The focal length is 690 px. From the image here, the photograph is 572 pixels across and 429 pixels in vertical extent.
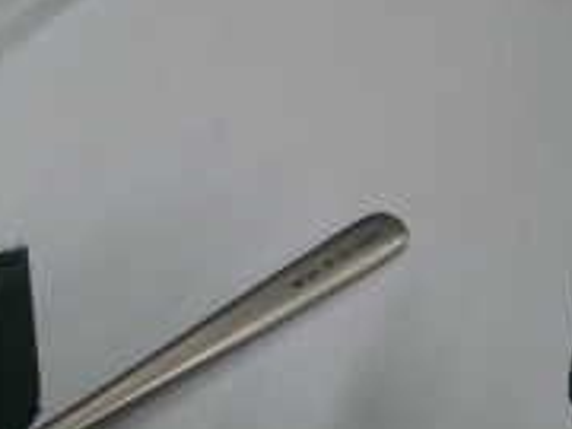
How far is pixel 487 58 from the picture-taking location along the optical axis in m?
0.240

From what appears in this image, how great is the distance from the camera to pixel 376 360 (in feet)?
0.526

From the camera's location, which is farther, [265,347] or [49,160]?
[49,160]

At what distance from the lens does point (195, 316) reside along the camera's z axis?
6.35 inches

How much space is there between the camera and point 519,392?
0.526 feet

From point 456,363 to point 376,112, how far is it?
85 mm

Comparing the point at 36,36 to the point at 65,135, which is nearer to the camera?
the point at 65,135

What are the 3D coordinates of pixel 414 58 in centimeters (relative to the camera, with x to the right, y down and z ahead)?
(4.2, -5.2, 23.5)

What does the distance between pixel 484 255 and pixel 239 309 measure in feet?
0.223

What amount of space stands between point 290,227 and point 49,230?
0.062 metres

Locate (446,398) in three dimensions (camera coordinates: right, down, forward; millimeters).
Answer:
(36, 42, 157)

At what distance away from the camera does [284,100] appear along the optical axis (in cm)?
21.3

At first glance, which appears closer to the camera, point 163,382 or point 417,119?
point 163,382

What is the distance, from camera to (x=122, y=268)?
0.546 ft

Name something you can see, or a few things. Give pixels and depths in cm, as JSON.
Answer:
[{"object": "metal utensil handle", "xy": [271, 300], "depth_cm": 16.5}]

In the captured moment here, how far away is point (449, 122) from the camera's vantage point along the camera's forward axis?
0.710ft

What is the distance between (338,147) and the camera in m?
0.203

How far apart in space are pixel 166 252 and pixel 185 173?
0.027 m
